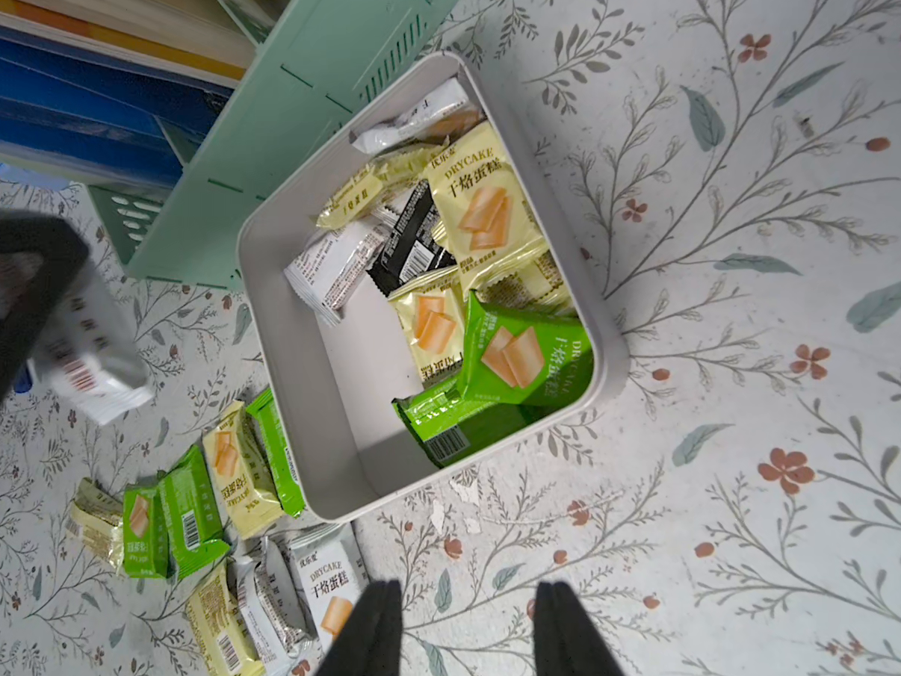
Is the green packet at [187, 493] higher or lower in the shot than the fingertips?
higher
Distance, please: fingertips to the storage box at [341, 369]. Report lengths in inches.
about 10.6 inches
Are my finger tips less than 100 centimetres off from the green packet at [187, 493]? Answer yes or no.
yes
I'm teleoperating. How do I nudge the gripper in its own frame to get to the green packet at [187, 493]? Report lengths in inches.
9.0 inches left, 8.1 inches down, 9.3 inches forward
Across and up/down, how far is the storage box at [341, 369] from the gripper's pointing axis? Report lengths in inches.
3.6 inches left, 3.7 inches down
